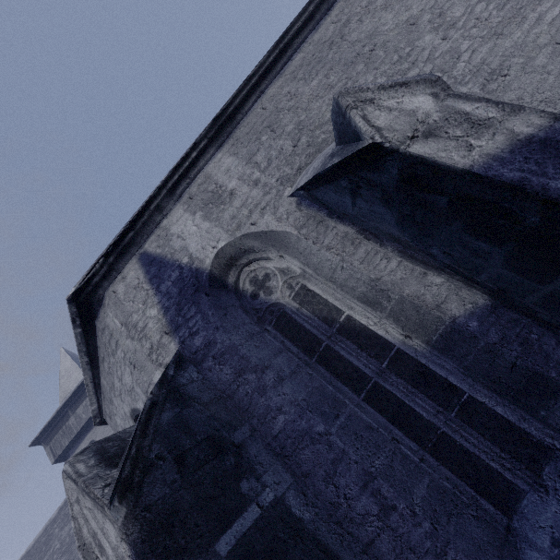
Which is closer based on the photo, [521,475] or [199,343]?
[521,475]

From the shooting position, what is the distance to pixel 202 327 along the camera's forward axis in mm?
3303

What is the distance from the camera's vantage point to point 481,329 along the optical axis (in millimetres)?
2378

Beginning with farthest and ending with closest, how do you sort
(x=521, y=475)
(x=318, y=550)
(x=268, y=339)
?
(x=268, y=339), (x=521, y=475), (x=318, y=550)

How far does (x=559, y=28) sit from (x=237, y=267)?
422cm

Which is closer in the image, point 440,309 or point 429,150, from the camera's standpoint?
point 429,150

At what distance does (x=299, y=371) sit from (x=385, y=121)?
2.24m

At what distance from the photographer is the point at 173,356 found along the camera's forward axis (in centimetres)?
311

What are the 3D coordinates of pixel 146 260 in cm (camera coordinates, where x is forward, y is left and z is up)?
(396, 178, 26)

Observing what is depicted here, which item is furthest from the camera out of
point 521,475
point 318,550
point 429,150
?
point 521,475

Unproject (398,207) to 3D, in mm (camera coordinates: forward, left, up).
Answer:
(2361, -944, 581)

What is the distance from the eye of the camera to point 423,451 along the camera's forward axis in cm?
247

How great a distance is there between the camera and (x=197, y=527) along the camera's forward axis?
1.84 m

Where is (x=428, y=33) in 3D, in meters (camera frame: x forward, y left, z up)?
(3.62, -1.80, 2.98)

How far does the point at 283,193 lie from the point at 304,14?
2850 millimetres

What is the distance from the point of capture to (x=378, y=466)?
92.0 inches

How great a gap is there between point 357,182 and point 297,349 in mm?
1758

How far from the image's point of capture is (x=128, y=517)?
5.72ft

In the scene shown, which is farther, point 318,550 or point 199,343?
point 199,343

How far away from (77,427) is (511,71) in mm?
18375

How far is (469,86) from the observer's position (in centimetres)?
318

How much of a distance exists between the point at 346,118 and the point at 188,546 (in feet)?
9.65

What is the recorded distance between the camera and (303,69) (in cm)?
417
